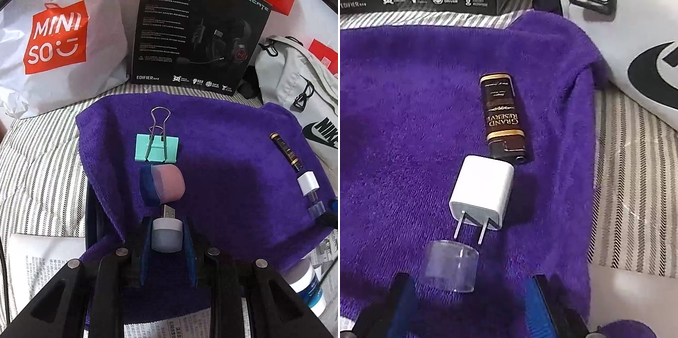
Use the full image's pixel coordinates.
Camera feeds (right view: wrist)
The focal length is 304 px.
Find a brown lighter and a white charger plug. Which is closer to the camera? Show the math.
Brown lighter: pixel (503, 119), depth ≈ 18.9 cm
White charger plug: pixel (482, 193), depth ≈ 14.8 cm
Depths: 14.8 < 18.9
Answer: white charger plug
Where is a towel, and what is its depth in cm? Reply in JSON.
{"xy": [366, 165], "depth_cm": 19.2}
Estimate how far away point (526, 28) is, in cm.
20.5
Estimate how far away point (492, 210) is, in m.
0.14
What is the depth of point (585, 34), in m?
0.18
